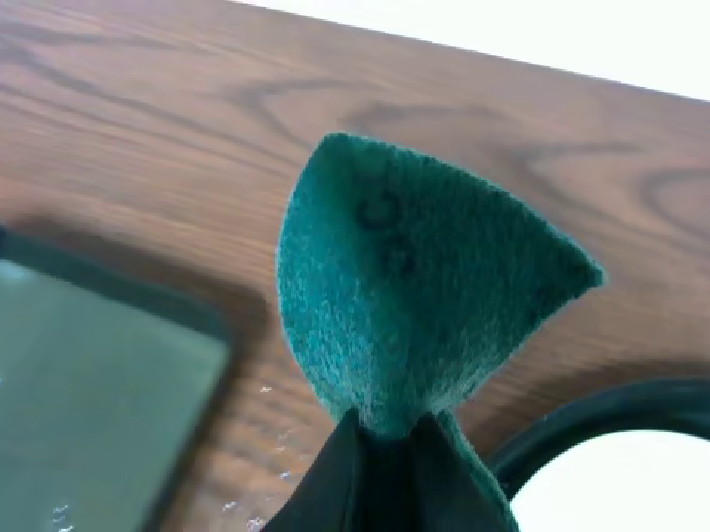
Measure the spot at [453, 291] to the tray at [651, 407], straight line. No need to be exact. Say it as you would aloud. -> Twenty-two centimetres
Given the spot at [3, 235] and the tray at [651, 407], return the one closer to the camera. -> The tray at [651, 407]
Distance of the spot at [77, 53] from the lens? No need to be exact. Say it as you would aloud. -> Thirty-eight centimetres
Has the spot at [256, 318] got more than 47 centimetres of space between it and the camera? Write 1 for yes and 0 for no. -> 0
